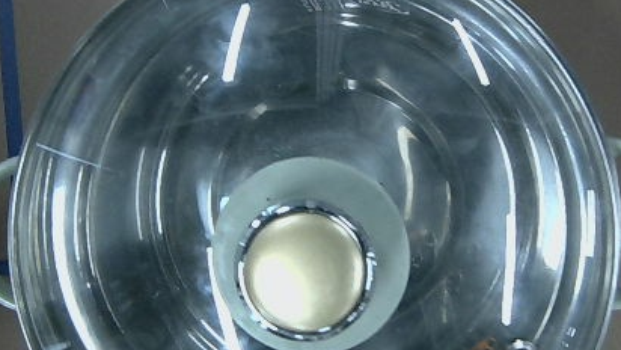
direct distance the lid at (315, 201)–the beige-topped knob at (302, 263): 2.1 cm
viewer distance to the lid at (315, 201): 22.6 cm
true width of the beige-topped knob at (302, 263): 3.9 cm
